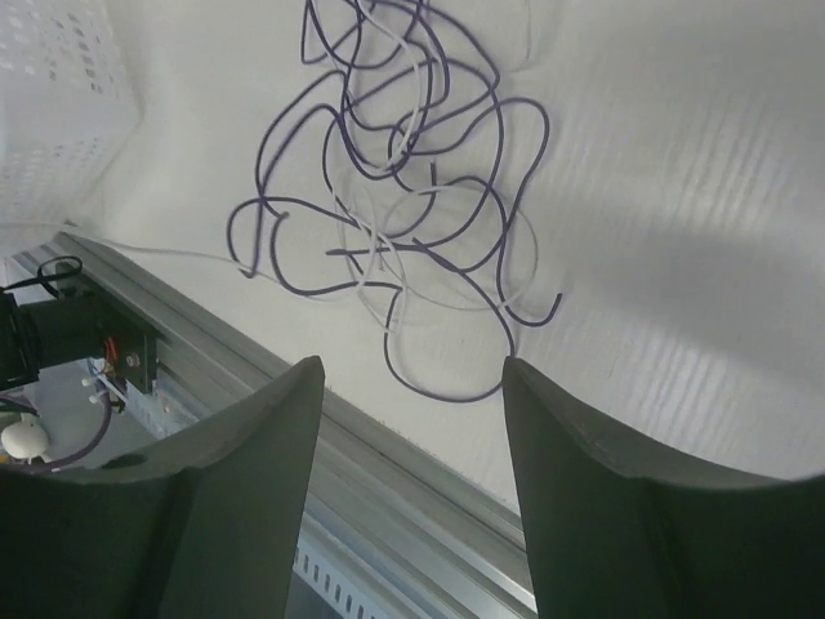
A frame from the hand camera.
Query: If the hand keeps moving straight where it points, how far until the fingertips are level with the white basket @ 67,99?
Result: The white basket @ 67,99: 237 millimetres.
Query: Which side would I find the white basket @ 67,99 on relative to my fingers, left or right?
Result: I'm going with left.
